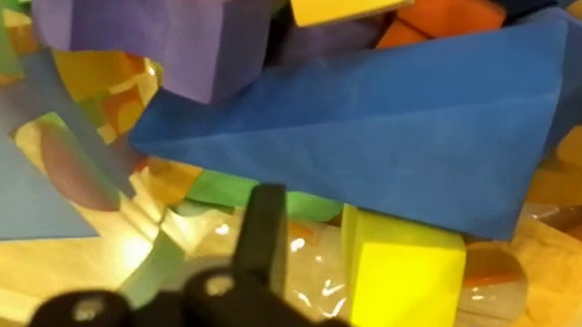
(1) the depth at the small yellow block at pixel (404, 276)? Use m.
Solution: 0.248m
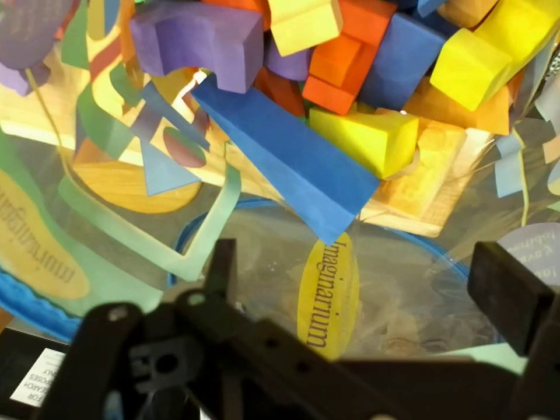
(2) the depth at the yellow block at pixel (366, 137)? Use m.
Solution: 0.296m
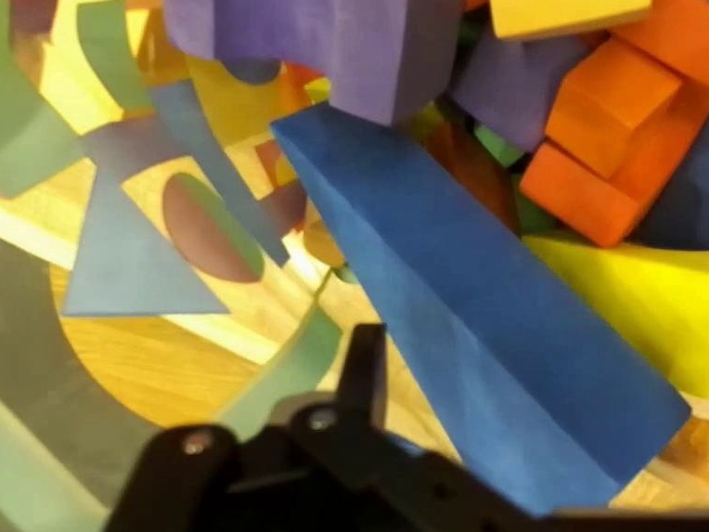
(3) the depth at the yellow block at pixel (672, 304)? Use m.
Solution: 0.180m
